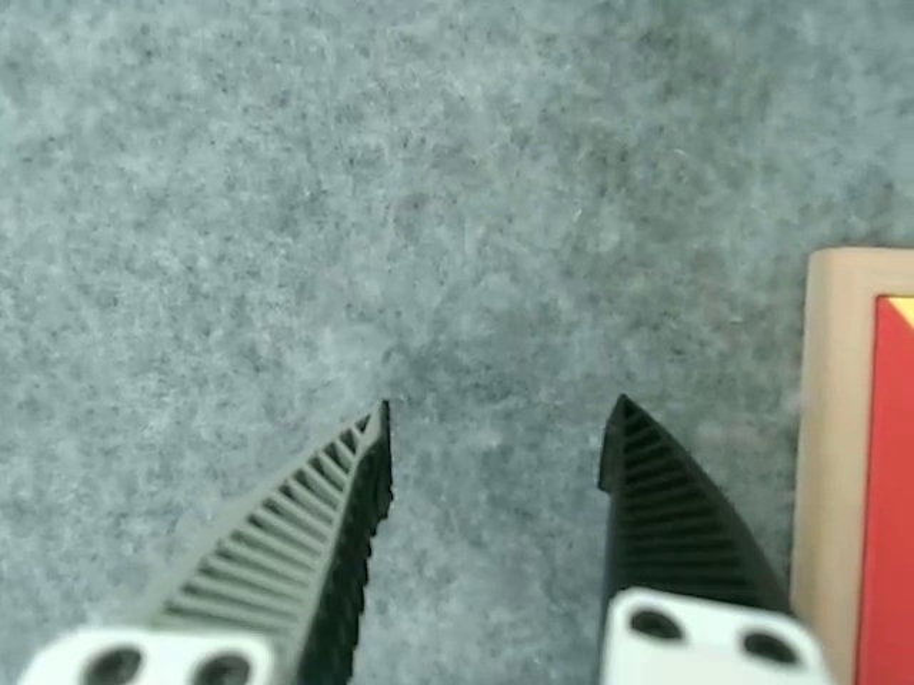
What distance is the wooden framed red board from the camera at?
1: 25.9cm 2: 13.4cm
2: 13.4cm

